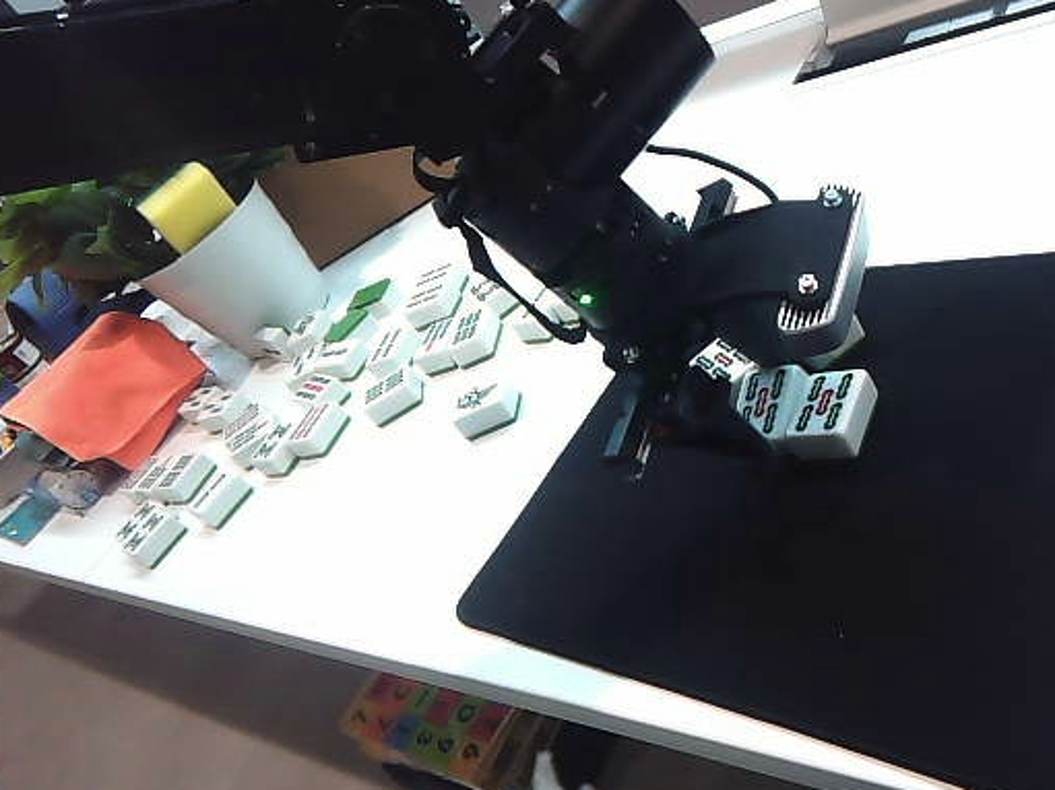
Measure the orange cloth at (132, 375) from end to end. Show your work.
Actual size ~ 16.2 cm
Endpoints: (61, 447), (172, 336)
Size in pixels = sqrt((172 - 61)**2 + (447 - 336)**2) = 157 px
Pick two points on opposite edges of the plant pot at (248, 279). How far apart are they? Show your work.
Actual size ~ 13.2 cm
Endpoints: (197, 323), (294, 240)
Size in pixels = sqrt((294 - 197)**2 + (323 - 240)**2) = 128 px
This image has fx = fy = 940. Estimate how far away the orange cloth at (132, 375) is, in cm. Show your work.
Distance = focal length * actual size / size in pixels = 940 * 16.2 / 157 = 97.0 cm
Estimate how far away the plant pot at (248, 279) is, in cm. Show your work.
Distance = focal length * actual size / size in pixels = 940 * 13.2 / 128 = 96.9 cm
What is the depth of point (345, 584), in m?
0.634
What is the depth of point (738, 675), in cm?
41.5
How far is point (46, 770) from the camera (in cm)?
214.3
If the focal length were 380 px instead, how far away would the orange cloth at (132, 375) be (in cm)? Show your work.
Distance = focal length * actual size / size in pixels = 380 * 16.2 / 157 = 39.2 cm
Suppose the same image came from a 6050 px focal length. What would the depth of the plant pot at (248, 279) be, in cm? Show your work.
Distance = focal length * actual size / size in pixels = 6050 * 13.2 / 128 = 623.9 cm
